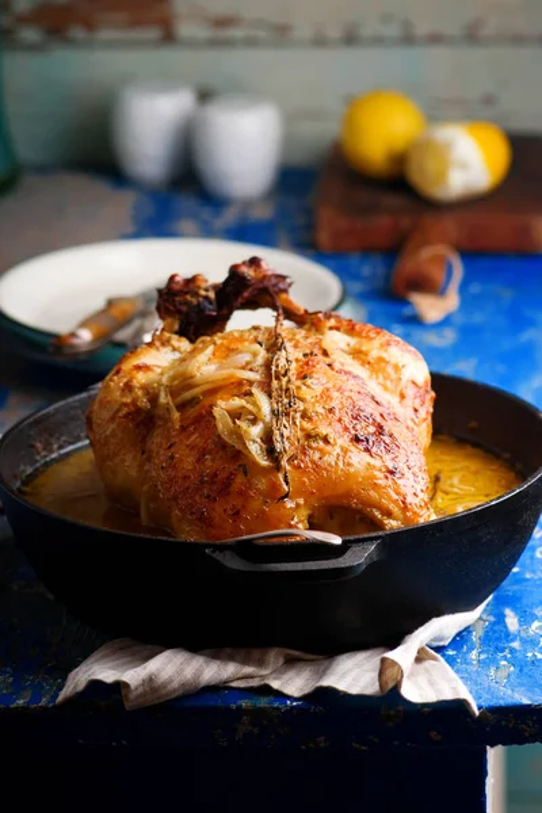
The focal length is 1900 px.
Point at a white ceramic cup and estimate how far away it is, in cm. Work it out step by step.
Position in the image: (237, 145)
Edges: (235, 199), (239, 94)
Apparent size = √((239 − 235)² + (199 − 94)²) = 105 px
Physical size ≈ 11.1 cm
Depth = focal length × physical size ÷ apparent size = 1900 × 11.1 ÷ 105 = 200.9 cm
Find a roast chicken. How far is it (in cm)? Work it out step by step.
Position in the image: (264, 418)
Edges: (94, 401), (430, 434)
Apparent size = √((430 − 94)² + (434 − 401)²) = 338 px
Physical size ≈ 17.2 cm
Depth = focal length × physical size ÷ apparent size = 1900 × 17.2 ÷ 338 = 96.7 cm
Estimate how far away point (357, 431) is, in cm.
94.8
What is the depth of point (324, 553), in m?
0.897
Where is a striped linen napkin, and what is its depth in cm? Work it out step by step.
Position in the image: (281, 668)
Edges: (69, 676), (447, 664)
Apparent size = √((447 − 69)² + (676 − 664)²) = 378 px
Physical size ≈ 18.9 cm
Depth = focal length × physical size ÷ apparent size = 1900 × 18.9 ÷ 378 = 95.0 cm
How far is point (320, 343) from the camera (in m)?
1.017
